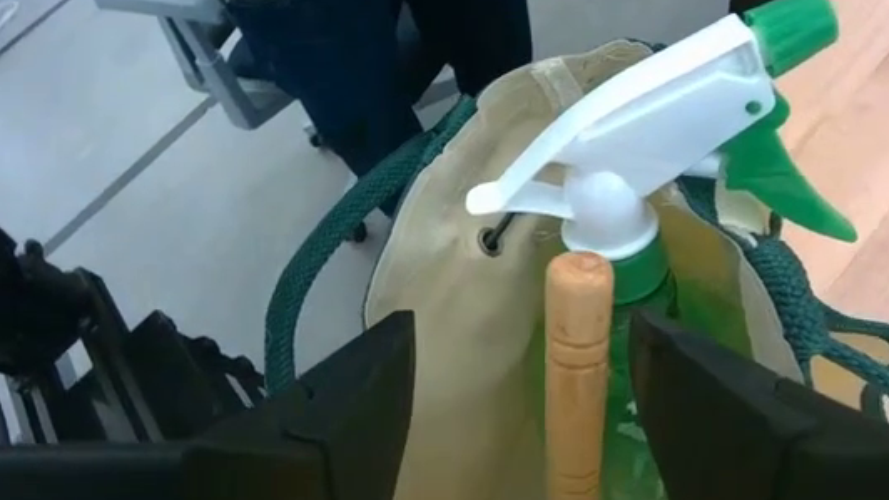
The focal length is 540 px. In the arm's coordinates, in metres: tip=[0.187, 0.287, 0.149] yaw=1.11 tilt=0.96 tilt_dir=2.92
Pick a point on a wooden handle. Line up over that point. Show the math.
Wooden handle: pixel (579, 387)
Going straight down, the gripper lands at: (542, 357)
Offset right in the image ≈ 0.006 m
Offset up in the image ≈ -0.006 m
Image right, in the arm's axes = (cos(yaw), sin(yaw)) = (cos(1.11), sin(1.11)) = (0.445, 0.896)
Image up, in the arm's axes = (-sin(yaw), cos(yaw)) = (-0.896, 0.445)
Move = offset right * image right + offset up * image up = 0.006 * (0.445, 0.896) + (-0.006) * (-0.896, 0.445) = (0.008, 0.003) m
Goal = tip + move = (0.187, 0.287) + (0.008, 0.003) = (0.195, 0.290) m
Distance to move = sqrt(0.008^2 + 0.003^2) = 0.009 m
Lined up to begin with (within 0.02 m)? 0.009 < 0.02, so yes
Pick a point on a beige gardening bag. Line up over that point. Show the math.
Beige gardening bag: pixel (443, 253)
Going straight down, the gripper lands at: (542, 357)
Offset right in the image ≈ -0.027 m
Offset up in the image ≈ 0.035 m
Image right, in the arm's axes = (cos(yaw), sin(yaw)) = (cos(1.11), sin(1.11)) = (0.445, 0.896)
Image up, in the arm's axes = (-sin(yaw), cos(yaw)) = (-0.896, 0.445)
Move = offset right * image right + offset up * image up = -0.027 * (0.445, 0.896) + 0.035 * (-0.896, 0.445) = (-0.043, -0.009) m
Goal = tip + move = (0.187, 0.287) + (-0.043, -0.009) = (0.144, 0.278) m
Distance to move = sqrt((-0.043)^2 + (-0.009)^2) = 0.044 m
Lined up to begin with (within 0.02 m)? 0.044 >= 0.02, so no
